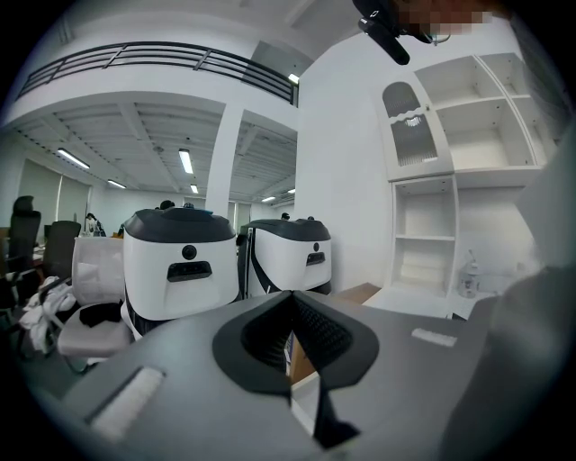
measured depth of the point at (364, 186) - 35 inches
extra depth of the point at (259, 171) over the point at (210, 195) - 90 inches
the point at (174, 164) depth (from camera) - 101 inches
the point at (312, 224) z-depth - 31 inches
